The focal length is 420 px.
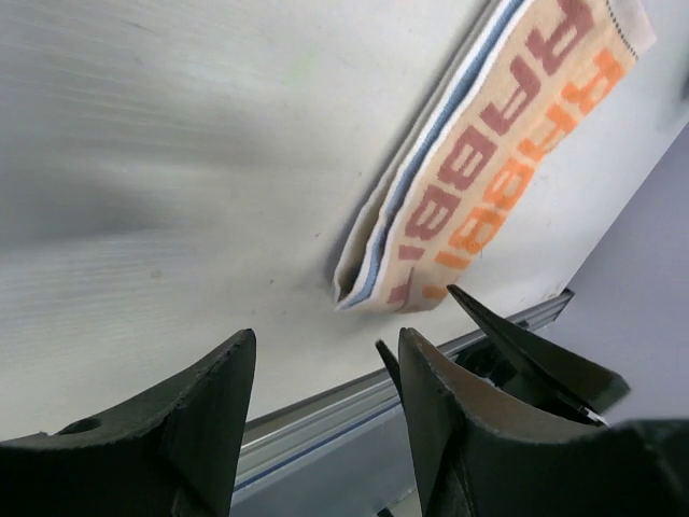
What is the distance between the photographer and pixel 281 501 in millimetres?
449

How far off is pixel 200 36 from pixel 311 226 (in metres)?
0.11

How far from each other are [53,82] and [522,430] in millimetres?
144

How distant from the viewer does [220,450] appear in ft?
0.33

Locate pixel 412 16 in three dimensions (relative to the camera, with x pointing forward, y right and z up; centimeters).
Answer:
(18.3, 2.7, 10.8)

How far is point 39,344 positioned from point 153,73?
113 mm

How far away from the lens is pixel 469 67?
0.22 meters

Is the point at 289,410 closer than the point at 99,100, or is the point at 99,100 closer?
the point at 99,100

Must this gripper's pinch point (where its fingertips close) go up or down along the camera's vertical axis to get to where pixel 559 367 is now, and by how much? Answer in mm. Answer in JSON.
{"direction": "down", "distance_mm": 34}

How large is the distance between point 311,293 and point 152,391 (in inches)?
6.67

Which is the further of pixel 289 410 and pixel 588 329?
pixel 588 329

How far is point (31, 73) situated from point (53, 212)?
4.4 centimetres

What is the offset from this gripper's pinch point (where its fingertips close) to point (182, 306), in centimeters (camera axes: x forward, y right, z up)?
(5.0, -7.2, 0.3)

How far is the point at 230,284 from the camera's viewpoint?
0.687 feet

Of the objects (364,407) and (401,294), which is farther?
(364,407)

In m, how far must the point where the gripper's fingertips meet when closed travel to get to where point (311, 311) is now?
0.12

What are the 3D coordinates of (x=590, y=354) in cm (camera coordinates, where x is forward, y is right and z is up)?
(80.2, 46.1, -17.9)

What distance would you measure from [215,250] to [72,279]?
0.06m

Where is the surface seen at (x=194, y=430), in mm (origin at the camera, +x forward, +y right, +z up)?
(84, -32, -34)

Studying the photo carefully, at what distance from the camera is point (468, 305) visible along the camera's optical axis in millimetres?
276

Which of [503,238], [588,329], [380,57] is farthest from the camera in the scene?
[588,329]

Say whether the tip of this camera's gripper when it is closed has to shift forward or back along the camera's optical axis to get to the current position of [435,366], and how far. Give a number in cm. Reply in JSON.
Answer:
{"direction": "back", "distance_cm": 4.5}

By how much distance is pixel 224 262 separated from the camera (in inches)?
7.81

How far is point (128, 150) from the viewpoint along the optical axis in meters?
0.14

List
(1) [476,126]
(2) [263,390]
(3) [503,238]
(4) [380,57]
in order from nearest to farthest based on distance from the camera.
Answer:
(4) [380,57] < (1) [476,126] < (2) [263,390] < (3) [503,238]

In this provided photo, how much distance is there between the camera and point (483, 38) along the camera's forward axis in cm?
21.2

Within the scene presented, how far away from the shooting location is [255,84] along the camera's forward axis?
156mm
